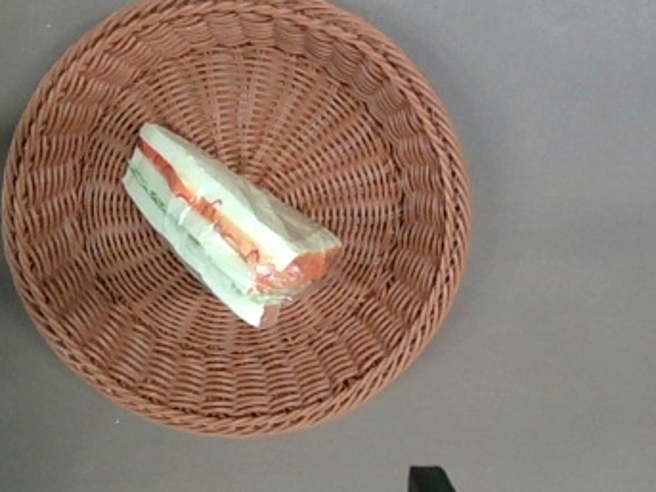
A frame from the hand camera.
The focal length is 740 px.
Would the basket at pixel (272, 77) make it through a 200 millimetres-wide passage? True or false?
False.

